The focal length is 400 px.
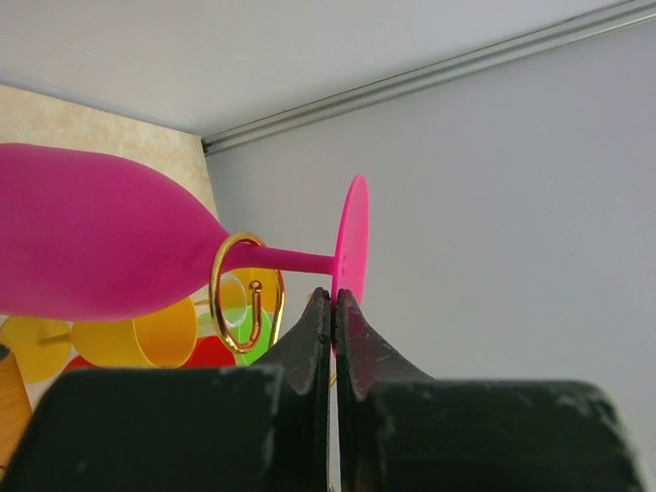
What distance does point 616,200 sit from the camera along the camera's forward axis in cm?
62.6

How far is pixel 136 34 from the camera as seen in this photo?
1.363ft

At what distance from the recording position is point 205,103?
630 mm

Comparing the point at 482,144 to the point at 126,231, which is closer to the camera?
the point at 126,231

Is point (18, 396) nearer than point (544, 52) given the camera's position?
Yes

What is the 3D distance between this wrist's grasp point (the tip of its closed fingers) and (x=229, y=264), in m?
0.049

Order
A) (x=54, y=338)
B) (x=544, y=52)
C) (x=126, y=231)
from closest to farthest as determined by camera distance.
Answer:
1. (x=126, y=231)
2. (x=54, y=338)
3. (x=544, y=52)

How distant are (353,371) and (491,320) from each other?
0.686m

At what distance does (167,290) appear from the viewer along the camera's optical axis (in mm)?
162

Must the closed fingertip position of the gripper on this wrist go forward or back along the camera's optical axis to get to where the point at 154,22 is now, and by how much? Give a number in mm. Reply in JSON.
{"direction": "forward", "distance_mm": 254}

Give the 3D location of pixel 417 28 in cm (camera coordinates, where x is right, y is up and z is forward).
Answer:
(11.6, 30.0, 54.5)

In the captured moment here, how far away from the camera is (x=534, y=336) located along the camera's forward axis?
0.677 meters

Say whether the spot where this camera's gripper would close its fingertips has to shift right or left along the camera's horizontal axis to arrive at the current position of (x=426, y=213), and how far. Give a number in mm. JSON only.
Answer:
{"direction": "right", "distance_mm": 166}

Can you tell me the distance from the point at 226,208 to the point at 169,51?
38.9 cm

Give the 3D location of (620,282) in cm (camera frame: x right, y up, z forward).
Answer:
(45.9, -5.7, 63.3)

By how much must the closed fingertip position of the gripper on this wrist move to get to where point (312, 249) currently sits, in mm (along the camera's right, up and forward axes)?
(-42, 14, 633)

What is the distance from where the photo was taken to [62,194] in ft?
0.494

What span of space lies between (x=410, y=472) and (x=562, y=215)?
2.382ft

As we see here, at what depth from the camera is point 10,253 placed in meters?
0.144

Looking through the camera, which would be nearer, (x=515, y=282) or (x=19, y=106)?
(x=19, y=106)

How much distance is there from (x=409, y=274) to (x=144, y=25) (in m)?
0.543

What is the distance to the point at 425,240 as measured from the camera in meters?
0.719

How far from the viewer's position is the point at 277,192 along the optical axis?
2.597 feet

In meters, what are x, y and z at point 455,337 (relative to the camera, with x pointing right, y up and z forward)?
(0.220, -0.163, 0.717)

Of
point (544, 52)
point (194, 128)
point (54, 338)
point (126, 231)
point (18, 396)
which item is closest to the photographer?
point (126, 231)

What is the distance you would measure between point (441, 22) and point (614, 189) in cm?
37.6

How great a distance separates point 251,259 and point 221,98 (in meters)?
0.544
